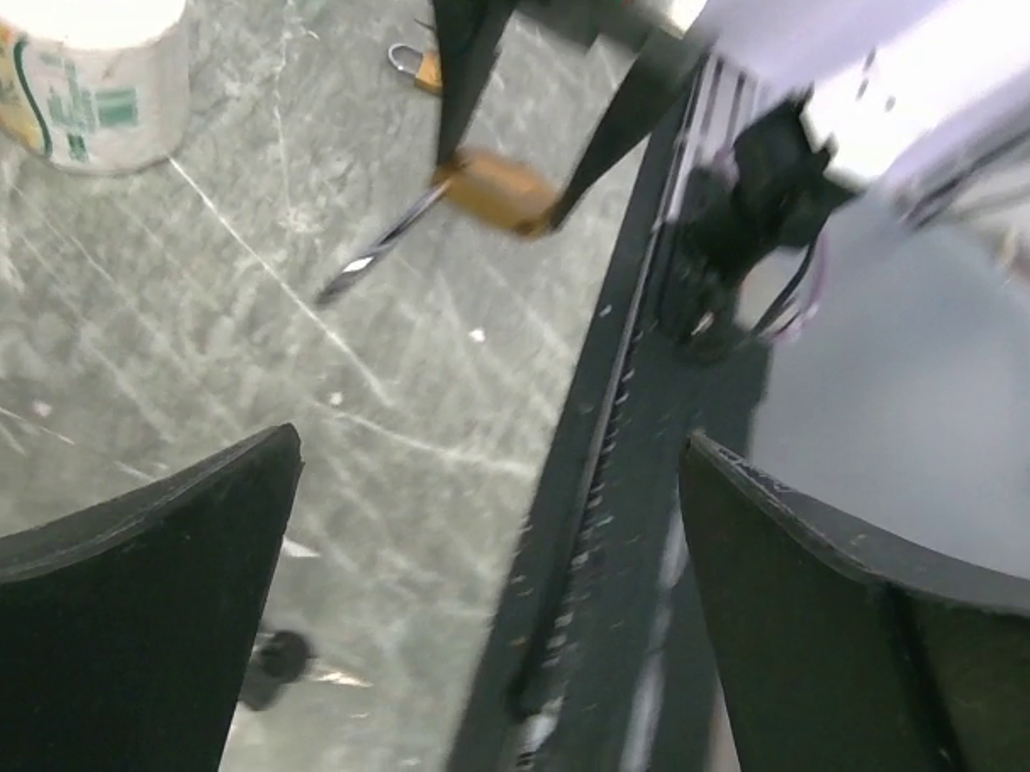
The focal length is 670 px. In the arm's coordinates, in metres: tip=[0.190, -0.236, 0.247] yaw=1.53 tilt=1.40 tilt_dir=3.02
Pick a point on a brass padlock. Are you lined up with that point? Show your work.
Brass padlock: at (494, 187)
Spot straight below the gripper: (309, 601)
Error right in the image: about 0.031 m
Error up in the image: about 0.161 m
Image right, in the arm's axes = (cos(yaw), sin(yaw)) = (cos(1.53), sin(1.53)) = (0.041, 0.999)
Image up, in the arm's axes = (-sin(yaw), cos(yaw)) = (-0.999, 0.041)
Move = error right * image right + error up * image up = 0.031 * (0.041, 0.999) + 0.161 * (-0.999, 0.041) = (-0.160, 0.038) m
Goal = tip + move = (0.190, -0.236) + (-0.160, 0.038) = (0.030, -0.198) m
Distance to move = sqrt((-0.160)^2 + 0.038^2) = 0.164 m
Lined up (within 0.02 m)? 0.164 >= 0.02, so no
